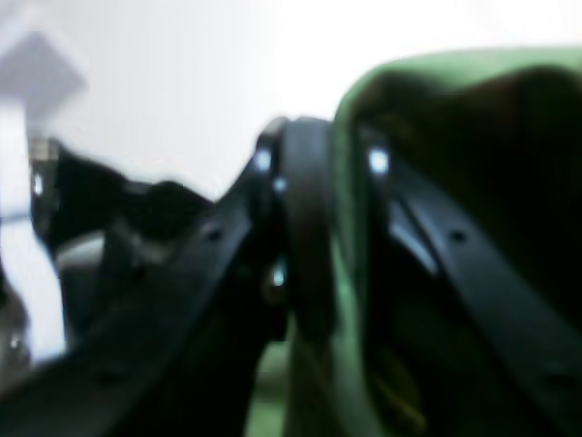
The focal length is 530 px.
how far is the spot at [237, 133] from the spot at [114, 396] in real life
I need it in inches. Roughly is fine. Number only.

11

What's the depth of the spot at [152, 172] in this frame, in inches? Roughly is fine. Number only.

12

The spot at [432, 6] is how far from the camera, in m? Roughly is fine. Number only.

0.33

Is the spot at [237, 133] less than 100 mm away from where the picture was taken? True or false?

False

